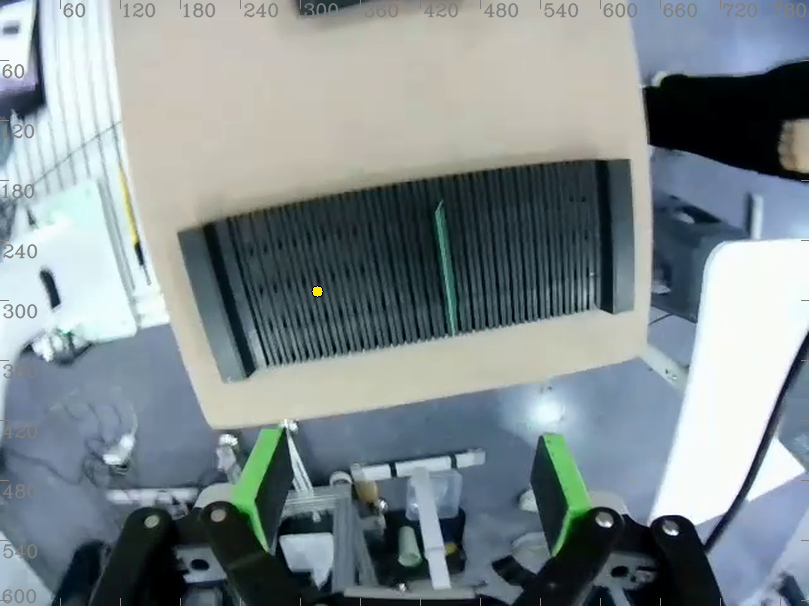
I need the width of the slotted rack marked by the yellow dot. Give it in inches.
around 6.9 in
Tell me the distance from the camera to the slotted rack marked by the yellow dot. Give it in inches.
around 18.7 in
